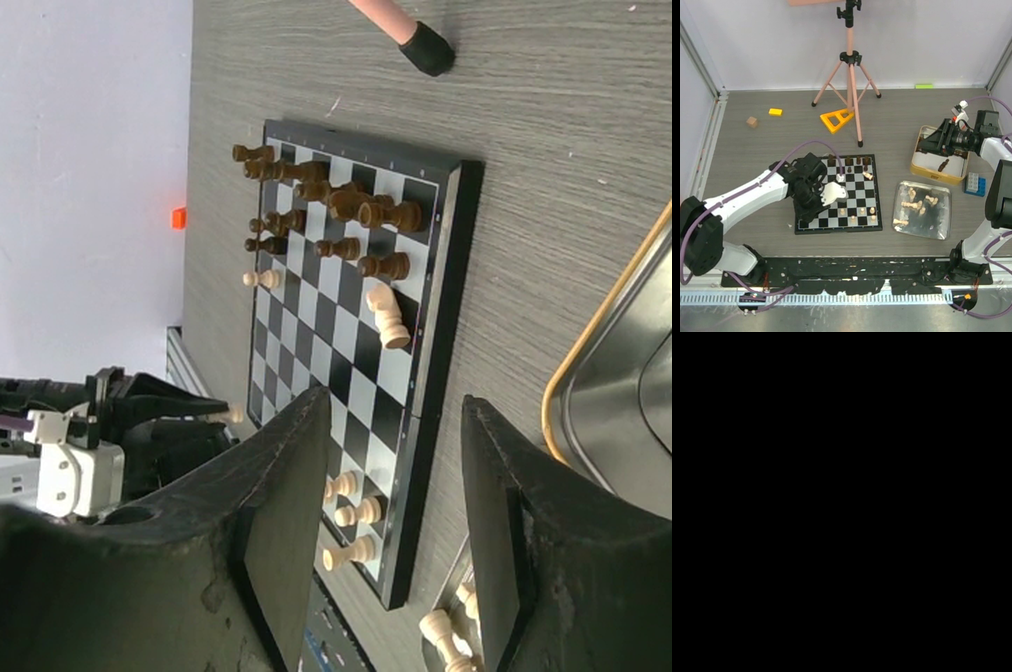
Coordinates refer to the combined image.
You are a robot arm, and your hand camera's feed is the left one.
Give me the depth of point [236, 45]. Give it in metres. 0.626 metres
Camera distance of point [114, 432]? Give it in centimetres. 43.7 centimetres
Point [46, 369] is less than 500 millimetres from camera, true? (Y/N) N
